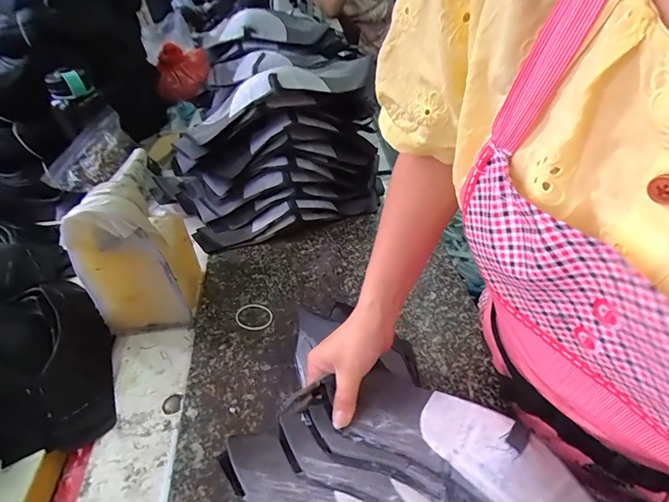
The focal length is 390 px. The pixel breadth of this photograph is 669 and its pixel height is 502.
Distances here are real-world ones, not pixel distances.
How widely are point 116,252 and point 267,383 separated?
0.794 feet

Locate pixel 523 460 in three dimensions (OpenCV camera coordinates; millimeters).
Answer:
(132, 146, 269)

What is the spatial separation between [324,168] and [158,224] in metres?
0.26

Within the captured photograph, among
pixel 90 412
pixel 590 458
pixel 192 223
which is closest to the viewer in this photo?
pixel 590 458

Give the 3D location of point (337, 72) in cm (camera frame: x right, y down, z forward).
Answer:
(0.4, -26.3, 56.7)

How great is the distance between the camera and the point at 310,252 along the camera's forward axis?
616mm

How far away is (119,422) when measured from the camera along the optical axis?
1.479 feet

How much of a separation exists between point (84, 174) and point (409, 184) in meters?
0.61

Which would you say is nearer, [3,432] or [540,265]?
[540,265]

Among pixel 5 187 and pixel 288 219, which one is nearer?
pixel 288 219

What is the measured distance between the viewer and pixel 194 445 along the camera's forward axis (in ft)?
1.34

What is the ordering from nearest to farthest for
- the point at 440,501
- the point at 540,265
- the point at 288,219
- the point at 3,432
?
the point at 540,265 → the point at 440,501 → the point at 3,432 → the point at 288,219

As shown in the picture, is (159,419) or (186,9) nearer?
(159,419)

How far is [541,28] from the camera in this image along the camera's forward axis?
0.598 feet

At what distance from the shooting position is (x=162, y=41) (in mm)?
1079

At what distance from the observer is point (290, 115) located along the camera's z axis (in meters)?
0.55

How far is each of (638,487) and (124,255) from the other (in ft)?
1.85

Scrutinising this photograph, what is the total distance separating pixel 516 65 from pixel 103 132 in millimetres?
712

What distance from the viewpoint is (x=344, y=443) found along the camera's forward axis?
0.33 meters

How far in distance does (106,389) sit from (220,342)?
0.489 ft

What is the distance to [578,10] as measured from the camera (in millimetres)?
167

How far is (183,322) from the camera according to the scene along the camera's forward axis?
545 mm

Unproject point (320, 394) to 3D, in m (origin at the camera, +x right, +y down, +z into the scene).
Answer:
(-0.013, 0.133, 0.357)
